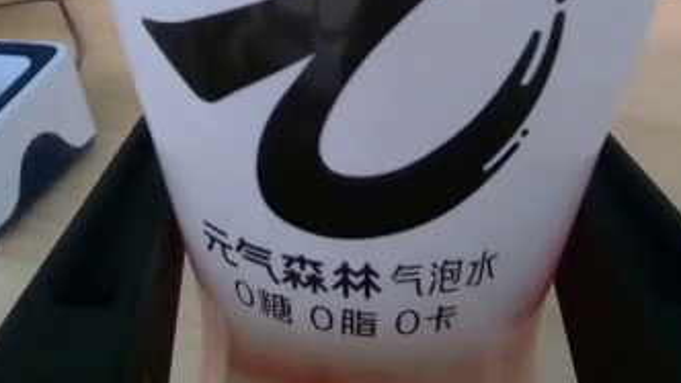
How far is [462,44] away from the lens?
0.218 feet

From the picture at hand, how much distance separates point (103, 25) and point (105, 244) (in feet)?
1.865

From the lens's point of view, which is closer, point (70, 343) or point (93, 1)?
point (70, 343)

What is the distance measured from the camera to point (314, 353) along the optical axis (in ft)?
0.308

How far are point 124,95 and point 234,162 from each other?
0.440 m

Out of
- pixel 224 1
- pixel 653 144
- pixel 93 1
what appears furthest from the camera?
pixel 93 1

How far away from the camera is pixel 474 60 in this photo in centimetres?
6.8

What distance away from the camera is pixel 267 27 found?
0.215 feet

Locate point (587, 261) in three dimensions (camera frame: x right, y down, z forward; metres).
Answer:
(0.034, 0.010, 0.098)

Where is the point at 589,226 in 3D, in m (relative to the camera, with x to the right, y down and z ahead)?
(0.034, 0.005, 0.096)

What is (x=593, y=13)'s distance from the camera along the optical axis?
0.069m

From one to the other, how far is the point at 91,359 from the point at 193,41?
3.6 centimetres

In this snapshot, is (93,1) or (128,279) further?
(93,1)

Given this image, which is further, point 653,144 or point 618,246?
point 653,144

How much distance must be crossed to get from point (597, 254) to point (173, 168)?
2.27 inches

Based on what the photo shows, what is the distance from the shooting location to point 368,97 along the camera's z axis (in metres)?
0.069

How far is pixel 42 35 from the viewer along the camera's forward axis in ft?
1.922

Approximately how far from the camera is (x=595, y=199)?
97mm

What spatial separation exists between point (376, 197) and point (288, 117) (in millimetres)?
14

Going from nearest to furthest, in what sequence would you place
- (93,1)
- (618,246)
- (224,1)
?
1. (224,1)
2. (618,246)
3. (93,1)

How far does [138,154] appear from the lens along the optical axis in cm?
10.1

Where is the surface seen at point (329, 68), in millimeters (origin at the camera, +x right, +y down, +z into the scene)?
(-1, -12, 68)
